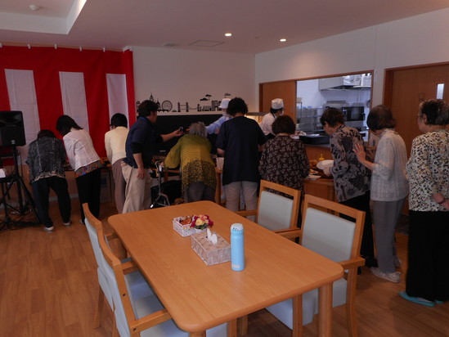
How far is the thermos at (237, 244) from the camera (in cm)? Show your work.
Edges: (236, 223), (237, 271)
Actual size parallel to the image plane ≈ 24.0 cm
Size in pixels = √((237 − 236)² + (271 − 223)²) = 48 px
Focal length ≈ 320 px
Distance = focal length × actual size / size in pixels = 320 × 24.0 / 48 = 160.0 cm
